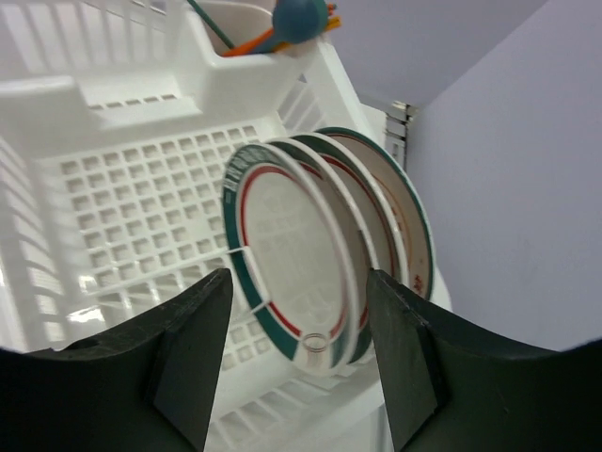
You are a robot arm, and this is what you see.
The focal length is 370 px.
### Is the green-rimmed plate at pixel (278, 217) less than 400 mm away from the gripper tips or not? Yes or no?
yes

### how far ahead along the gripper direction is the dish rack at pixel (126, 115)
approx. 244 mm

### What's the lateral misalignment of the dish rack relative to the jaws?
175 mm left

